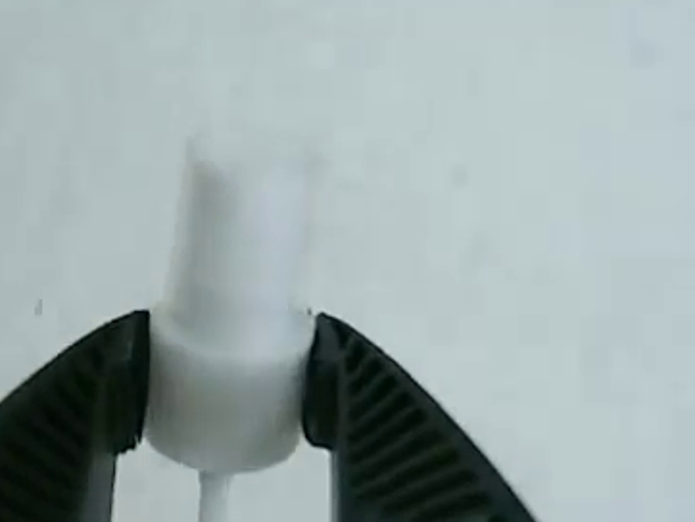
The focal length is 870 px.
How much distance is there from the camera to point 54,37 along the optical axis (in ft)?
0.81

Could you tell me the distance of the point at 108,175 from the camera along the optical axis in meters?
0.25

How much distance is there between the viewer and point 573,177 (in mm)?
330

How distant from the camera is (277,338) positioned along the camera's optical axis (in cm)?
12.8

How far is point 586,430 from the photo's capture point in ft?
1.06

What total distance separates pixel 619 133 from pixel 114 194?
0.631ft

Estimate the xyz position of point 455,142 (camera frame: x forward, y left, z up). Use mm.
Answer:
(309, -37, 41)

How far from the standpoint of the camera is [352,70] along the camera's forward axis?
11.49 inches

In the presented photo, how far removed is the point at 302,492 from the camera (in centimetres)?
27.5

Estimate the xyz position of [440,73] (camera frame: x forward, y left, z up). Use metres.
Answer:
(0.307, -0.032, 0.065)

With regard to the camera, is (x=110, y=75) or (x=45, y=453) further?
(x=110, y=75)

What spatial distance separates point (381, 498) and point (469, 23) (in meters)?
0.24

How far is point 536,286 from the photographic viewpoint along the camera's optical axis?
0.32 metres

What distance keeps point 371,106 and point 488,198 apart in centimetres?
5.4

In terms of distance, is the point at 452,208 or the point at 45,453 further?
the point at 452,208

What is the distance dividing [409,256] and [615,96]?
0.11 m

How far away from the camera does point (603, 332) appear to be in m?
0.33

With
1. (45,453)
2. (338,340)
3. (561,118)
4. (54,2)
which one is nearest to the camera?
(45,453)

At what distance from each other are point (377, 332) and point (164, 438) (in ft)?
0.54

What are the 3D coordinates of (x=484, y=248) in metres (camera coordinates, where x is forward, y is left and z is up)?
(0.311, -0.047, 0.004)

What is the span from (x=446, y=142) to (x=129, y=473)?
0.15 m

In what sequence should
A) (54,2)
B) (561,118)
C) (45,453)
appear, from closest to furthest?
(45,453) → (54,2) → (561,118)

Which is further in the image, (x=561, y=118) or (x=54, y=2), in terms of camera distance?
(x=561, y=118)
